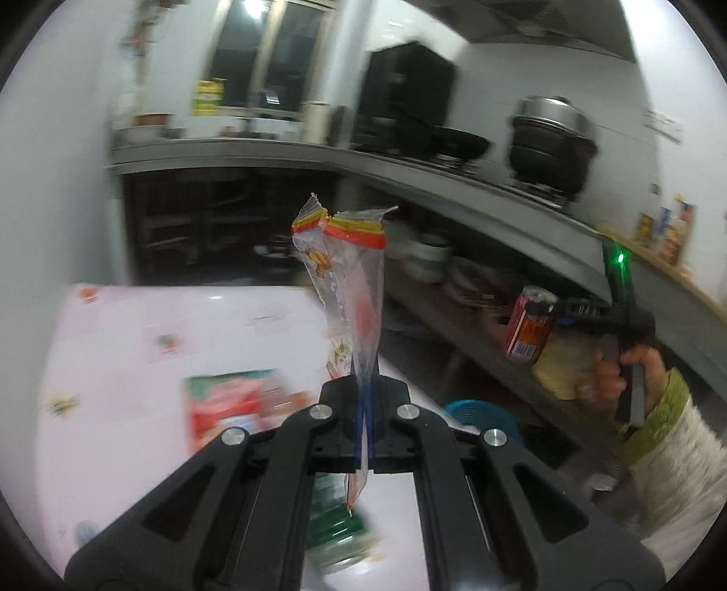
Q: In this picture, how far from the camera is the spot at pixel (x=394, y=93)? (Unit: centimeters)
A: Approximately 119.2 cm.
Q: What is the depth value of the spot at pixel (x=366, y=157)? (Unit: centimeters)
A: Approximately 91.6 cm.
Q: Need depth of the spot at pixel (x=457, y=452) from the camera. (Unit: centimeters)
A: Approximately 6.2 cm.
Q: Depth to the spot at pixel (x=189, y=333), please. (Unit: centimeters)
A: Approximately 40.0 cm.
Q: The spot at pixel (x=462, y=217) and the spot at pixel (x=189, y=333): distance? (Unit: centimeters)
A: Approximately 68.7 cm.
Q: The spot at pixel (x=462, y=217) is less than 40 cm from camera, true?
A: No.
